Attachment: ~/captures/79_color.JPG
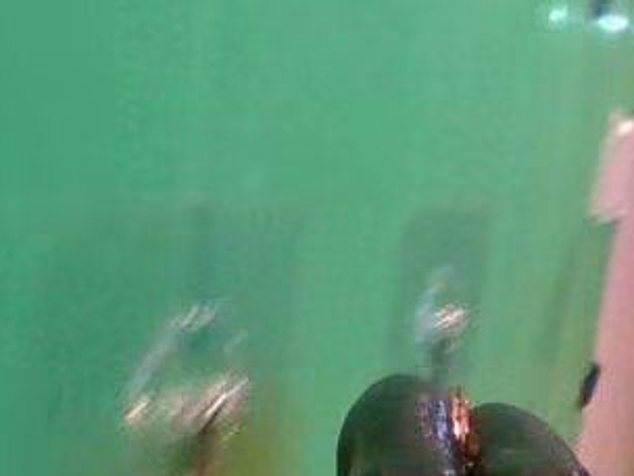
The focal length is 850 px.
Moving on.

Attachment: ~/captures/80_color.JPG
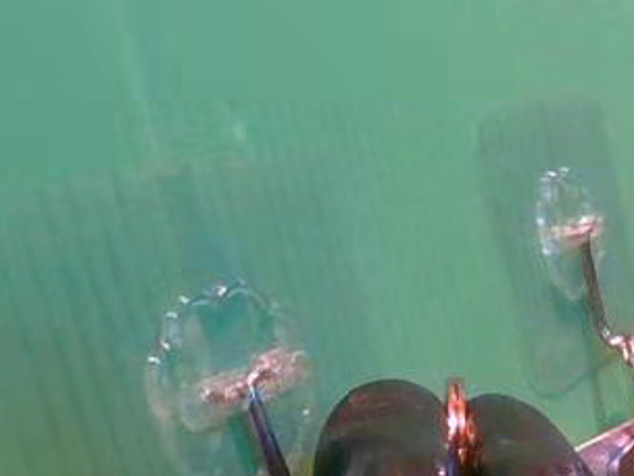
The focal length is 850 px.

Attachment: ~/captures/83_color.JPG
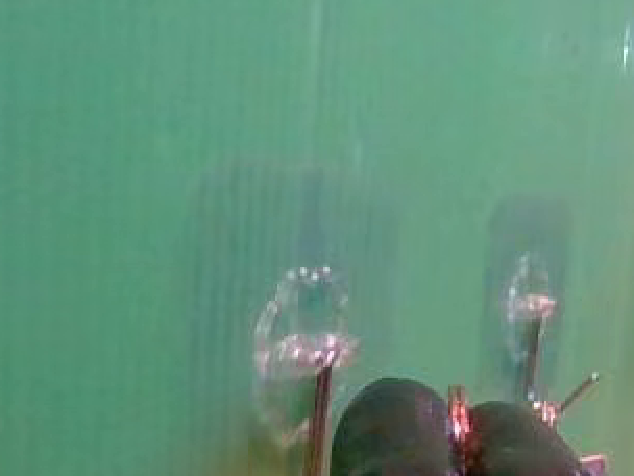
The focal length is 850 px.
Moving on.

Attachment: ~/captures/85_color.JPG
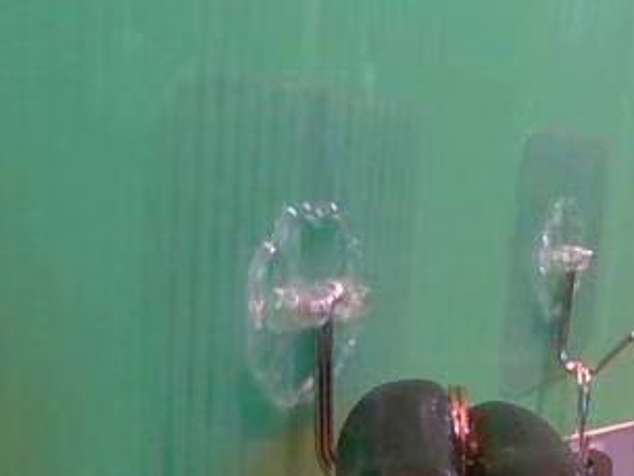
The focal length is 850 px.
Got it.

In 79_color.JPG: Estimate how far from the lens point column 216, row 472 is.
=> I'd say 0.14 m.
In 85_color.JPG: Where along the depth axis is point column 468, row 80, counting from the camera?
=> I'd say 0.16 m.
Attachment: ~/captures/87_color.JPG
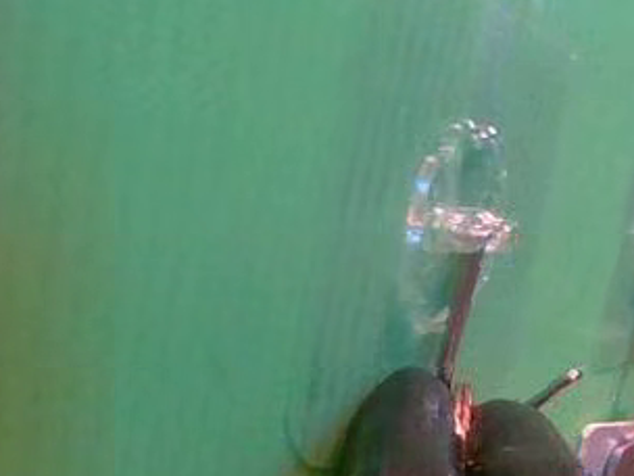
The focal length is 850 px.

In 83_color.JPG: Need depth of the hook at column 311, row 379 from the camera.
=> Around 0.14 m.
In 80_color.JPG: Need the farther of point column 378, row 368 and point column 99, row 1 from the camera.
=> Point column 378, row 368 lies farther out.
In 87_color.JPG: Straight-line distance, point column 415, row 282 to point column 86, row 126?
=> roughly 0.05 m
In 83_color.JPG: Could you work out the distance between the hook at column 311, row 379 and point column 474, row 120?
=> About 0.07 m, straight-line.
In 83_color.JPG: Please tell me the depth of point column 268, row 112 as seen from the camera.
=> Looks like 0.13 m.
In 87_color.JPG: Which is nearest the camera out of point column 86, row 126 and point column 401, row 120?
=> Closer: point column 86, row 126
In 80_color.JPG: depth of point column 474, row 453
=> That's 0.08 m.
